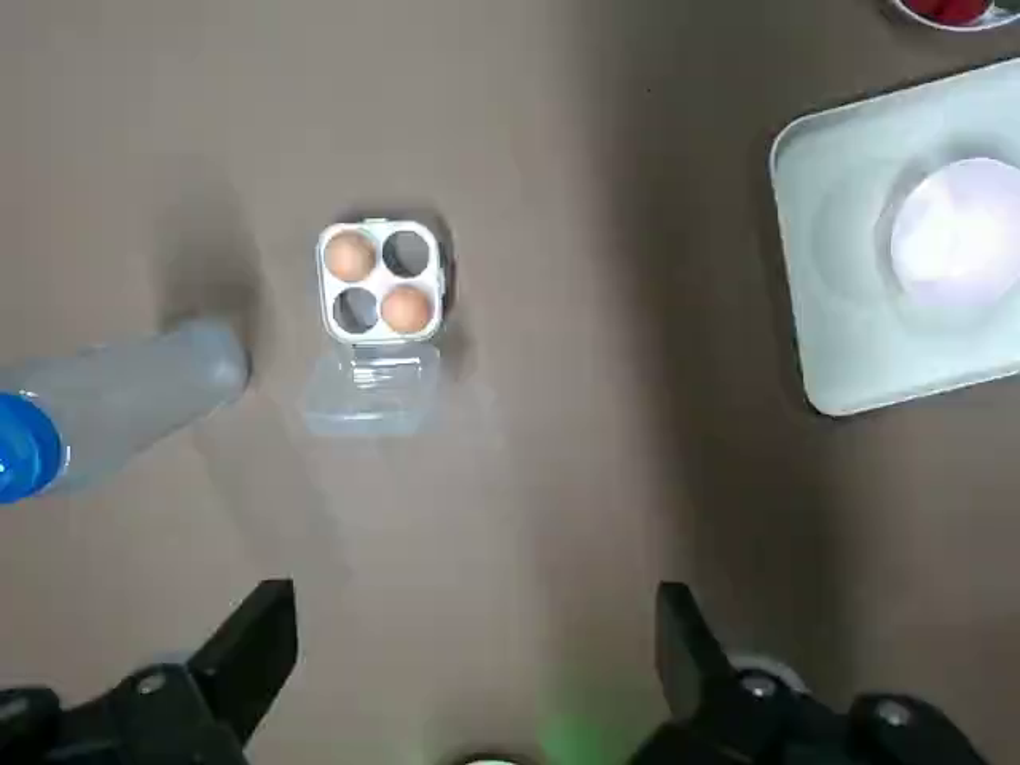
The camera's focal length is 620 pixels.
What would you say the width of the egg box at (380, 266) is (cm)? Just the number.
10.8

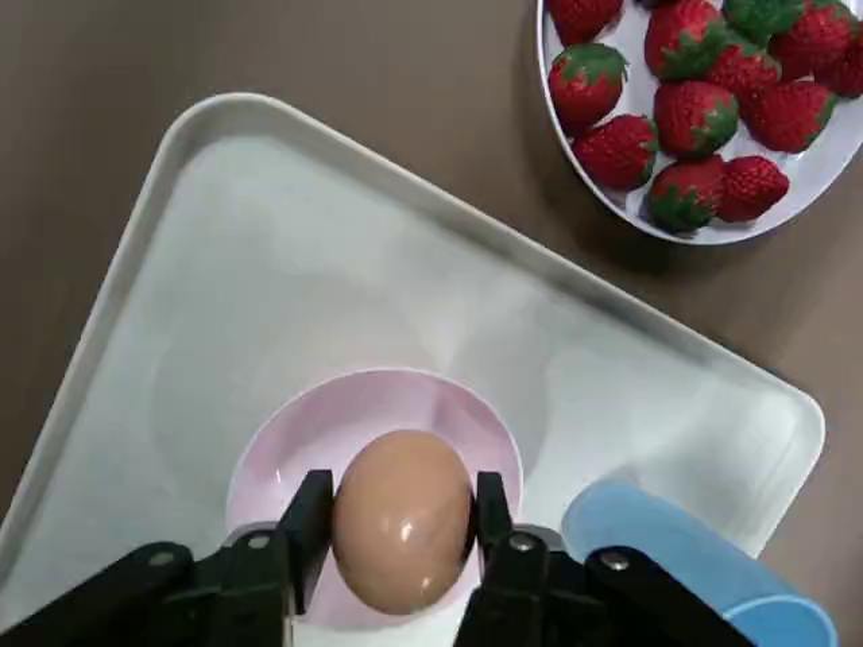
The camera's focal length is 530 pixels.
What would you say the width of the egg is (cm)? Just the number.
3.5

